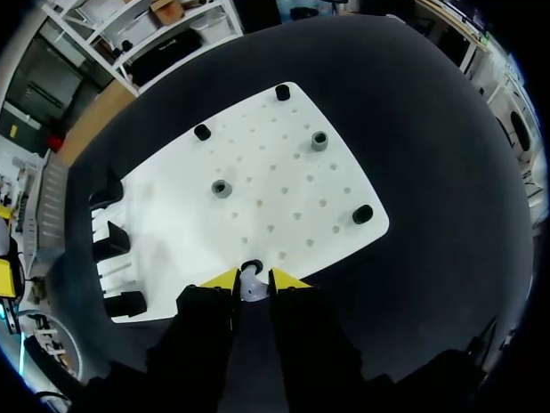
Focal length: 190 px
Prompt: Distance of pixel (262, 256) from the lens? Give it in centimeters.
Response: 12.5 centimeters

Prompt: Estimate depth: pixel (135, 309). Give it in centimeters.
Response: 10.8 centimeters

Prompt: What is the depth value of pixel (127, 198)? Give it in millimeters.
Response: 156 millimeters

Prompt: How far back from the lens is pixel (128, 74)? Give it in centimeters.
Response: 101.9 centimeters

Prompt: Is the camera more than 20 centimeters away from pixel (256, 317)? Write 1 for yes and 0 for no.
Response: 0

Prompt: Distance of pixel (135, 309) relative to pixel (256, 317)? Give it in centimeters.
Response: 10.4 centimeters

